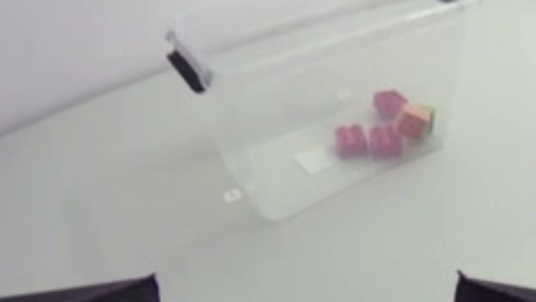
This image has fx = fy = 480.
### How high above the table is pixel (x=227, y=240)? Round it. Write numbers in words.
zero centimetres

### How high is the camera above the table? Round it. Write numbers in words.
thirty-three centimetres

